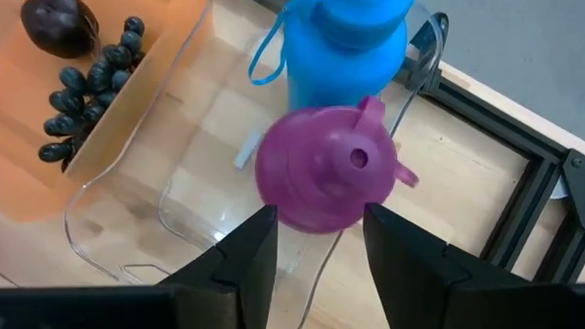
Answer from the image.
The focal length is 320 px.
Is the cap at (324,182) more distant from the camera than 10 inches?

no

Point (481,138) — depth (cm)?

About 31.4 centimetres from the camera.

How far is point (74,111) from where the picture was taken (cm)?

Roughly 26.8 centimetres.

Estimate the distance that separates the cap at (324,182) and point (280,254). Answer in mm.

Close to 177 millimetres.

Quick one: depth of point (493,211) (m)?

About 0.307 metres from the camera.

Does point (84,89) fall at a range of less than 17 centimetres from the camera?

no

